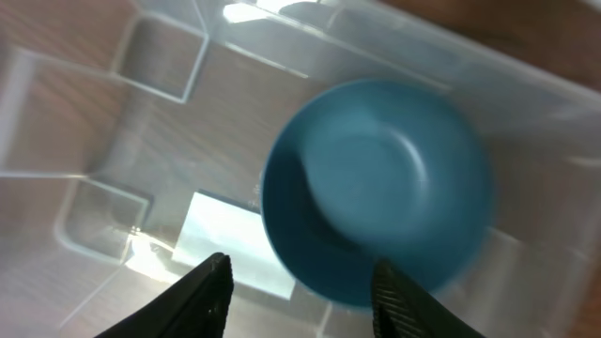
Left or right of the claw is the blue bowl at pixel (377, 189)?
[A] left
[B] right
[B] right
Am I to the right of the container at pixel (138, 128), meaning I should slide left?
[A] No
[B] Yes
[B] Yes
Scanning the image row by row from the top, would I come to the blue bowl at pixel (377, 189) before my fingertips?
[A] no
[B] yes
[B] yes
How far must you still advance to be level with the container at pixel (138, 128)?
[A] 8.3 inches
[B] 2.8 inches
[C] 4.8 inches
[A] 8.3 inches
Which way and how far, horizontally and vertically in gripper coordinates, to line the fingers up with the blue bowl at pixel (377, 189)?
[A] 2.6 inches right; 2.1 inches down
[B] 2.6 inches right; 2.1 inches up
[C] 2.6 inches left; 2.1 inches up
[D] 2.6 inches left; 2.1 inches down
[A] 2.6 inches right; 2.1 inches down
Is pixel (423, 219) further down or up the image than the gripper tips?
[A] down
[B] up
[B] up
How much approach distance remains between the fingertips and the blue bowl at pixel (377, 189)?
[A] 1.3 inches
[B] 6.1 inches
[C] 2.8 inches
[B] 6.1 inches
